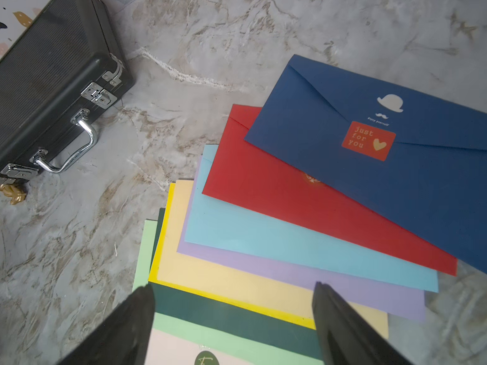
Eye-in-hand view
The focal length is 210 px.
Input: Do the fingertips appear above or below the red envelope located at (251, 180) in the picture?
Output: below
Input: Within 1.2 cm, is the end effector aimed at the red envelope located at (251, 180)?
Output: no
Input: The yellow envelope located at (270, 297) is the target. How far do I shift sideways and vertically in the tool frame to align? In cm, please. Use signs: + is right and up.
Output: 3.5, -10.3
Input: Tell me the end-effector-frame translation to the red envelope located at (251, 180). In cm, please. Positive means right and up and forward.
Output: 1.8, -2.0, 14.2
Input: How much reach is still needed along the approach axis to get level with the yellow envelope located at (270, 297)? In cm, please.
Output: 7.1
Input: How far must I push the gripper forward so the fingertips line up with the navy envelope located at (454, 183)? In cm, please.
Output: 8.7
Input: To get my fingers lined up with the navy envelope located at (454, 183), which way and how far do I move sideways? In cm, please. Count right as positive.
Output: 17.6
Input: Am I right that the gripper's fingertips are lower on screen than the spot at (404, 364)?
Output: no
